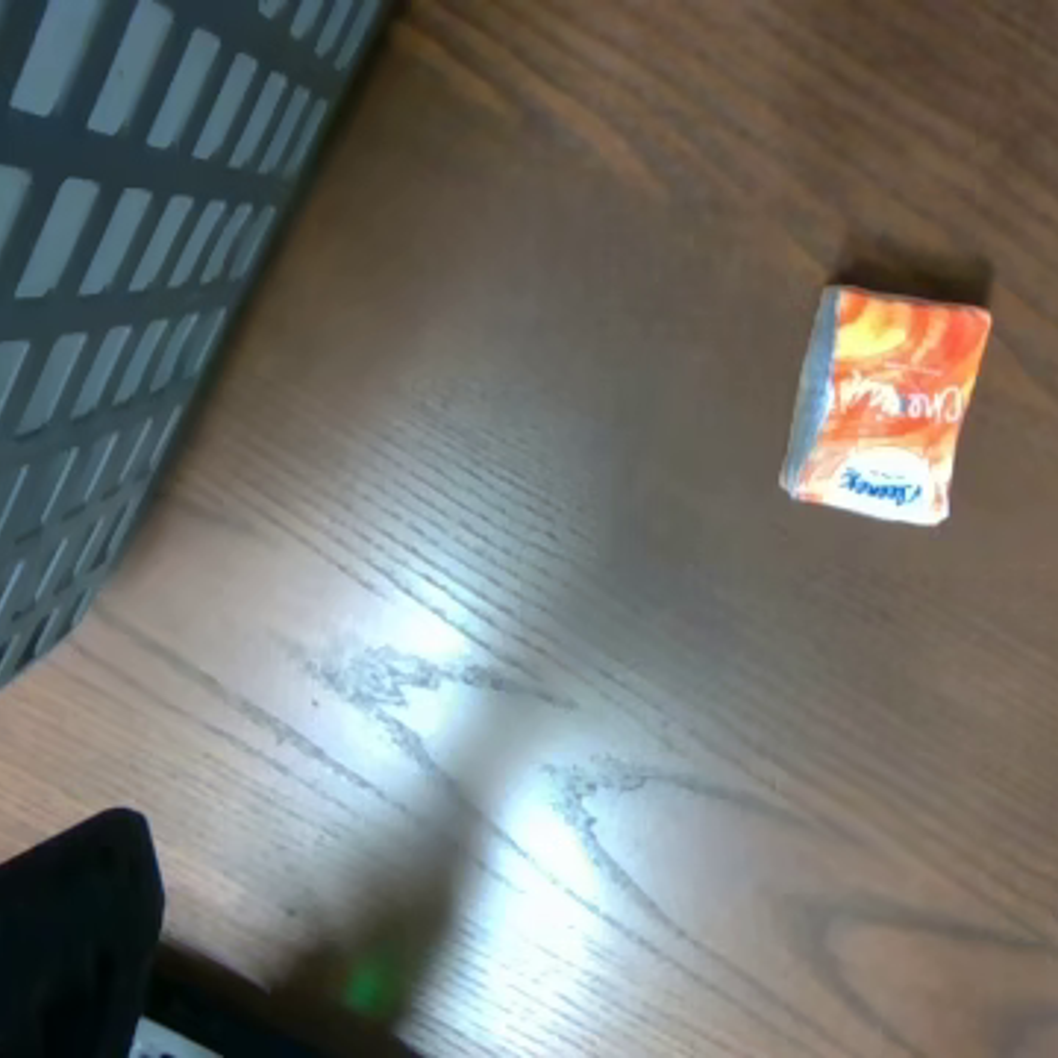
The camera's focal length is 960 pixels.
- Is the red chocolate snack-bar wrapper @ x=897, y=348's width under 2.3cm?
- no
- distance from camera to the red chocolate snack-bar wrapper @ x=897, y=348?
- 12.5in.
